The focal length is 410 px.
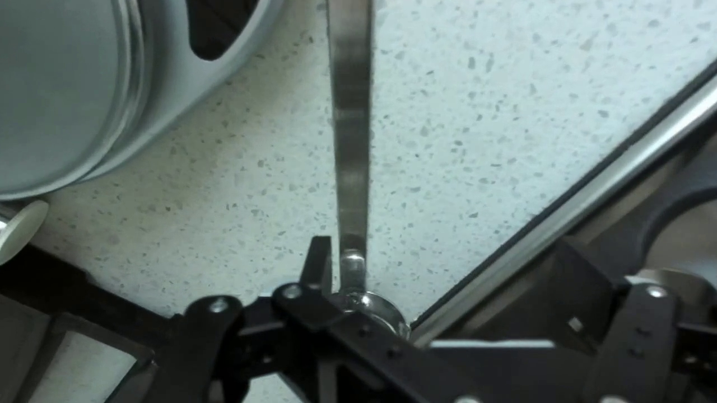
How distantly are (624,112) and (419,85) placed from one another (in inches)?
3.55

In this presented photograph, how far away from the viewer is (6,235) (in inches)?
7.01

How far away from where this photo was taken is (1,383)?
23.3cm

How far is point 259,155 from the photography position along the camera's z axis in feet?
0.619

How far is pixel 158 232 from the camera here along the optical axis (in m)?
0.211

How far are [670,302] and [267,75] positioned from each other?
0.156 metres

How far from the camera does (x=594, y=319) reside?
132mm

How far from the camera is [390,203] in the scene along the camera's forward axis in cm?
20.2

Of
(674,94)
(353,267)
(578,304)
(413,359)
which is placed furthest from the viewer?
(353,267)

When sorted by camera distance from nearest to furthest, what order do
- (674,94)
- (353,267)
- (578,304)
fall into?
(578,304)
(674,94)
(353,267)

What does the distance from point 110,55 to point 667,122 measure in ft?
0.694

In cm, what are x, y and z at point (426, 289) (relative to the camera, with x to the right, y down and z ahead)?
(3.6, 4.8, 23.1)

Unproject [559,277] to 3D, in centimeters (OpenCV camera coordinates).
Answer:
(7.4, 2.8, 15.5)

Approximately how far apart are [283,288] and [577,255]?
99mm

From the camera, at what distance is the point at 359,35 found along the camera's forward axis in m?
0.162

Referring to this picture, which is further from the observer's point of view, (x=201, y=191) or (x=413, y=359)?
(x=201, y=191)

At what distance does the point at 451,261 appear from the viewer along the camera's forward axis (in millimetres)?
221

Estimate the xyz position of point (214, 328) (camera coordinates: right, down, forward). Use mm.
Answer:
(-35, 30, 98)

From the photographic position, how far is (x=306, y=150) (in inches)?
7.36

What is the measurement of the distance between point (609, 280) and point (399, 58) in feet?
0.361

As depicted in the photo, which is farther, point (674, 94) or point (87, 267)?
point (87, 267)

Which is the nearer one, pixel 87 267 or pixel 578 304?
pixel 578 304

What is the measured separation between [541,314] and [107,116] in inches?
7.54
